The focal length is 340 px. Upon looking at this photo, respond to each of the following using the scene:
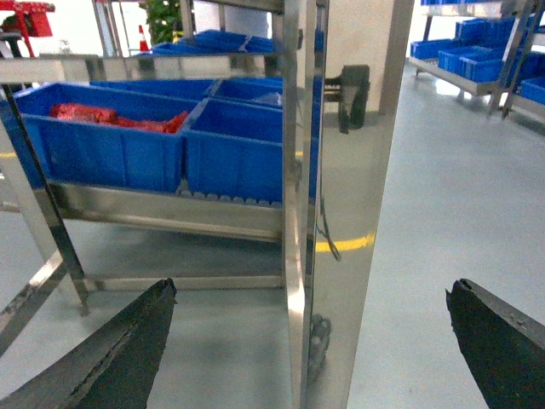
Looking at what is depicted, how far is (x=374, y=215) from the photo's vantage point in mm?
199

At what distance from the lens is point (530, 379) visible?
0.070m

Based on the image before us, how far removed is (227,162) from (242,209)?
0.421 feet

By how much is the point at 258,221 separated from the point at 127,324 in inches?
33.34

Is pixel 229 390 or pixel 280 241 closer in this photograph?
pixel 229 390

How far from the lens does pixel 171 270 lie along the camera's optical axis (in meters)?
1.097

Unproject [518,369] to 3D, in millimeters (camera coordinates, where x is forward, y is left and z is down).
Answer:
(73, -52, 34)

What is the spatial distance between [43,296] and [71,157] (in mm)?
346

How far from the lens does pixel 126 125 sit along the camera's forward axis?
1023mm

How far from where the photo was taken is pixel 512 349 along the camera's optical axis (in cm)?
7.5

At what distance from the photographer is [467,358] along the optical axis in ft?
0.302

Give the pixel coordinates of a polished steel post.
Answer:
[341,170]

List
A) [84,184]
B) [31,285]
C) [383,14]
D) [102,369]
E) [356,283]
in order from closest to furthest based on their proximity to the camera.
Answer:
1. [102,369]
2. [383,14]
3. [356,283]
4. [31,285]
5. [84,184]

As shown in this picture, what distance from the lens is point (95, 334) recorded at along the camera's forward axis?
0.254ft

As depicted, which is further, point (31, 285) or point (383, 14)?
point (31, 285)

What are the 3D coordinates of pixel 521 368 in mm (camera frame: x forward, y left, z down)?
(72, -52, 34)

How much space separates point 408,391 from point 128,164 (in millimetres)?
868

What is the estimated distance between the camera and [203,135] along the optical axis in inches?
33.00
